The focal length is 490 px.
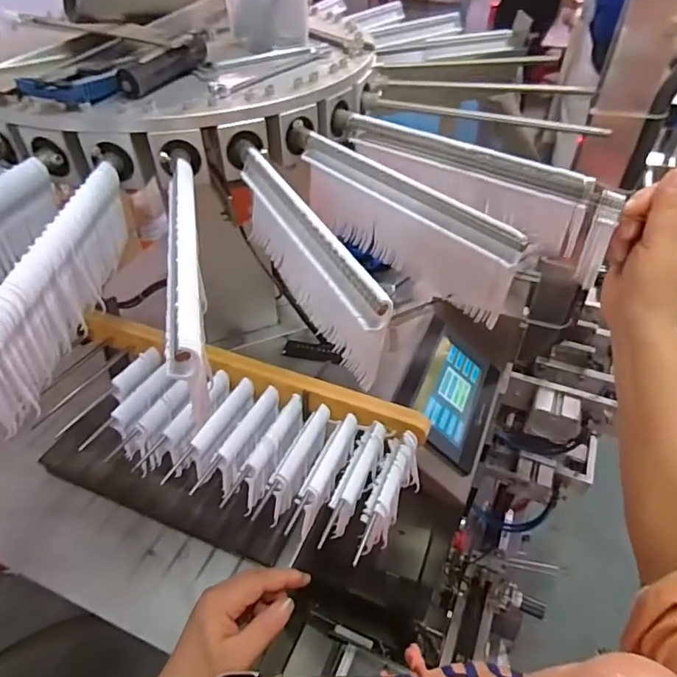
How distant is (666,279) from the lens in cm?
35.7

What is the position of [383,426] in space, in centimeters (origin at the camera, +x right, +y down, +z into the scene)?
(4.2, 8.1, 44.6)

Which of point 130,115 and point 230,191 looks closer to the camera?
point 130,115

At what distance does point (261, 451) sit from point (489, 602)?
818 mm

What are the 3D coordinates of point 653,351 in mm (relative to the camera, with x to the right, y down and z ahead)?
(234, 11, 362)

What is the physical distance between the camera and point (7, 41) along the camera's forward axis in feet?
1.778

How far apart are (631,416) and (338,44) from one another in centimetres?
44.0

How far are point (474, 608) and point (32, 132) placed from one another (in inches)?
41.43

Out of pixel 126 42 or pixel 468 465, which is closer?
pixel 126 42

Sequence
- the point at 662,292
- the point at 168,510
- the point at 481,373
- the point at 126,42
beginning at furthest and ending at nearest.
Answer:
the point at 481,373 > the point at 168,510 > the point at 126,42 > the point at 662,292

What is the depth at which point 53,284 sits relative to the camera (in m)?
0.312

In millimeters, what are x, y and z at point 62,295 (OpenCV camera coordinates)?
(-179, -27, 325)

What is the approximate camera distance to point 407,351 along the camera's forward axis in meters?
0.685

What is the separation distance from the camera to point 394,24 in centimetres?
73.7

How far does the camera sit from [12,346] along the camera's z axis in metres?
0.274

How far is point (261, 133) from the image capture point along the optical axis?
41.7cm

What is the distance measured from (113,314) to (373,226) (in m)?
0.311

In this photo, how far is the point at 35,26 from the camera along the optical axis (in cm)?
58.6

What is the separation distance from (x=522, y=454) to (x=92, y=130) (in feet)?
3.112

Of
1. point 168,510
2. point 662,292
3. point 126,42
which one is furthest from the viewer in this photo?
point 168,510

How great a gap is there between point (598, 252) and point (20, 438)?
1.980 feet

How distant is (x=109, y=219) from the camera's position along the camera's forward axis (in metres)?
0.389

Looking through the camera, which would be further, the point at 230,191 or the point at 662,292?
the point at 230,191
